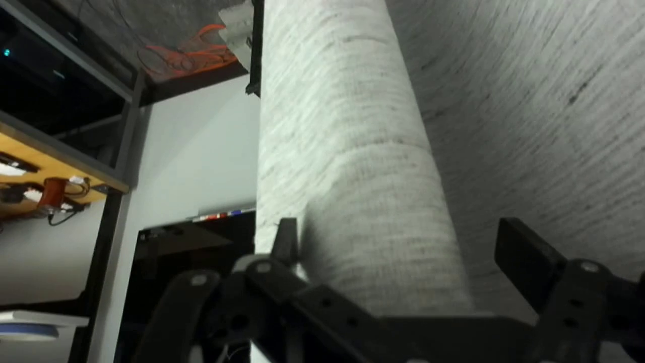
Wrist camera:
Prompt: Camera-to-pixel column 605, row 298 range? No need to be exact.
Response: 10 centimetres.

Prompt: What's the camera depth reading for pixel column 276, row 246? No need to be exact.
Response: 13 centimetres.

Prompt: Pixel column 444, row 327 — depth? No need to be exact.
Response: 9 centimetres.

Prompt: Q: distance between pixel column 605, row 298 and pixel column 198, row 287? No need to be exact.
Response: 11 centimetres.

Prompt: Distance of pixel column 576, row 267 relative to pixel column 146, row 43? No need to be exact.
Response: 235 centimetres.

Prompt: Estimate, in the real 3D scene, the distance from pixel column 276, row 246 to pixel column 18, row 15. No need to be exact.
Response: 206 centimetres.

